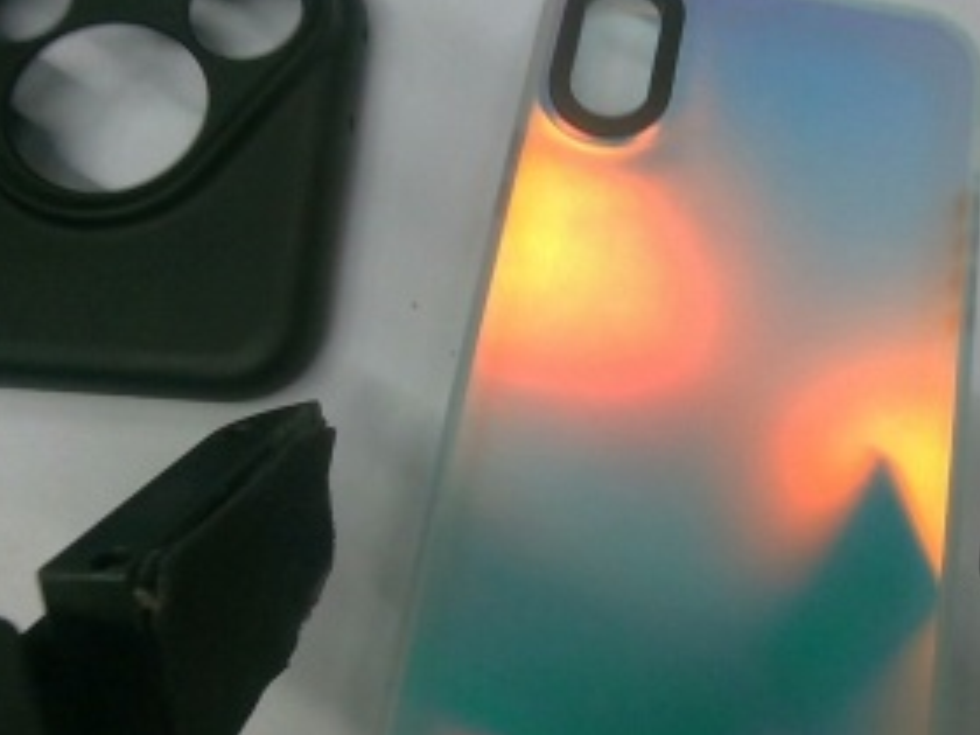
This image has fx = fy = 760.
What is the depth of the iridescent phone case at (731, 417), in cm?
12.1
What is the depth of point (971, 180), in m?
0.131
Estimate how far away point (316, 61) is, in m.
0.118
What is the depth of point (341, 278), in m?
0.123
